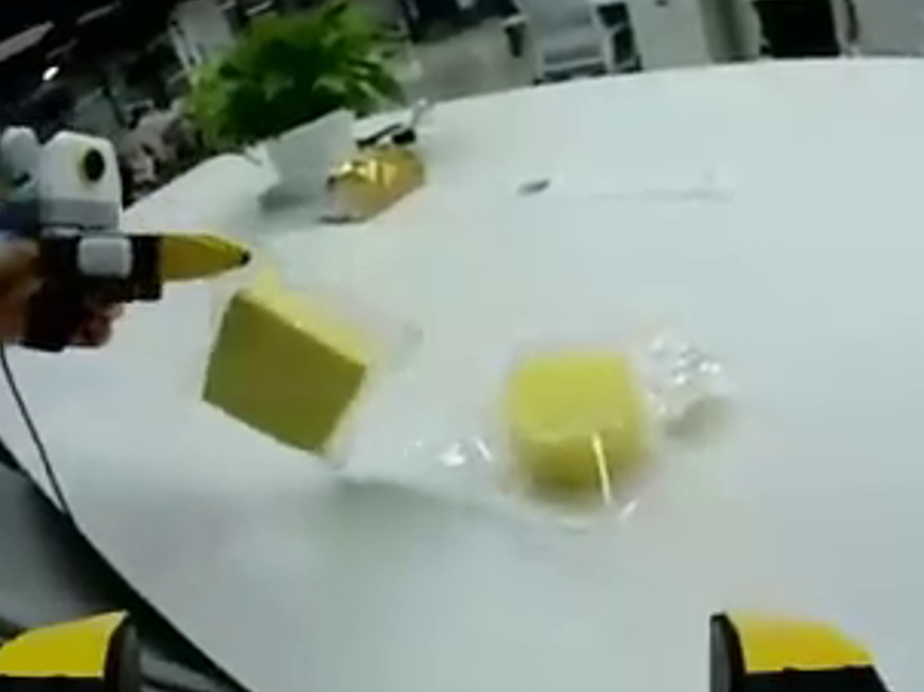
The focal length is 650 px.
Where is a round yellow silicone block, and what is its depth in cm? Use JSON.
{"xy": [576, 421], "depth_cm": 32.1}
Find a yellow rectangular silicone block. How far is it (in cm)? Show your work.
Location: (289, 368)
Opposite edges: (219, 332), (355, 400)
Apparent size = sqrt((355 - 219)**2 + (400 - 332)**2) = 152 px
Real size ~ 8.2 cm
Depth = focal length * real size / apparent size = 650 * 8.2 / 152 = 35.1 cm
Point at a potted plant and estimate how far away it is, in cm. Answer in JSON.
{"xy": [289, 90], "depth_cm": 91.4}
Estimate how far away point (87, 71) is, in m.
4.733
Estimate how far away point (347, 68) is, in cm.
94.2
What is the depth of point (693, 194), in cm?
58.6
